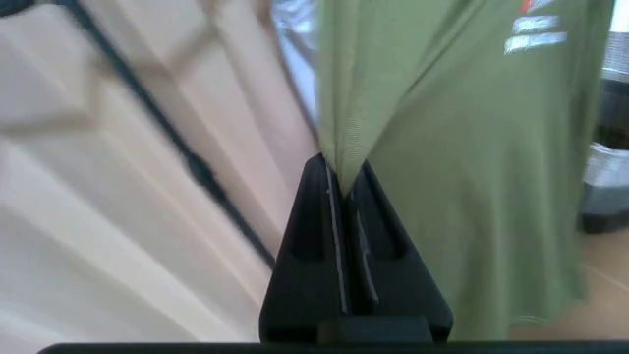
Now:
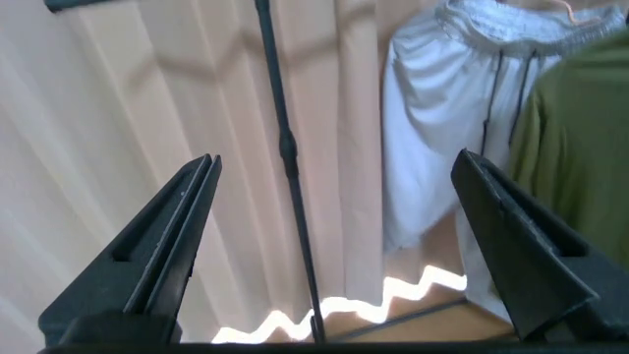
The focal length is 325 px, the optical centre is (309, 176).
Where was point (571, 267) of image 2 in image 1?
on the gripper
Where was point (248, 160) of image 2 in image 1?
[174, 193]
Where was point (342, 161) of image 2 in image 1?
[276, 154]
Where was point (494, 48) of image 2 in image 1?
out of view
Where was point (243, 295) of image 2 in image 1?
[232, 325]
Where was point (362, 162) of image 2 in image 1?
[295, 149]
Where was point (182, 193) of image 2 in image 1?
on the gripper
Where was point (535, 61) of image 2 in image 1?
out of view
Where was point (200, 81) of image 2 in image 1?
[72, 130]
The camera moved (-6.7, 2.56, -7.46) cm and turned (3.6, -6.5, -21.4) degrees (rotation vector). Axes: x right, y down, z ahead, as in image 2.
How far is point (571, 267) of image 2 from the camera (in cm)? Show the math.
Match in image 1: it moves with the camera, so can't triangulate
Estimated depth ≈ 10.0 cm
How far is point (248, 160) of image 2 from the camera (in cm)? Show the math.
Match in image 1: (174, 193)
Lens distortion: small
With the camera's turn undone = (174, 193) rotated by (-3.6, 6.5, 21.4) degrees = (214, 170)
Parallax in x = 214 − 248 = -34 px
Pixels from centre = 214 − 309 = -95 px
Depth = (focal length × move right − pixels from centre × move ahead) / parallax = (325 × (-6.7) − (-95) × (-7.46)) / (-34) = (-2177.5 − 708.7) / (-34) = -2886.2 / (-34) = 84.9 cm
